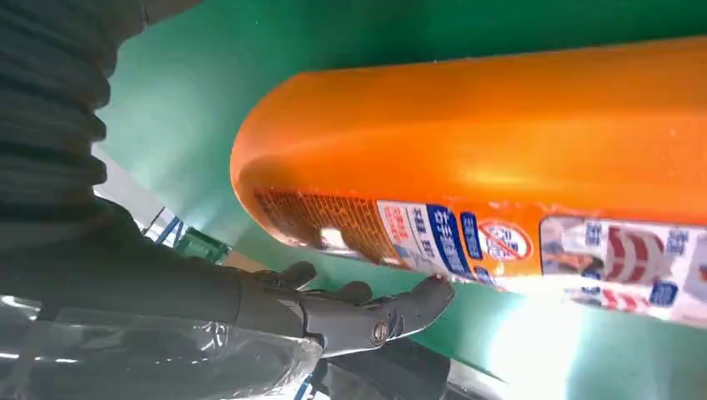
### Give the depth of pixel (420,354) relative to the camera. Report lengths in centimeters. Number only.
62.8

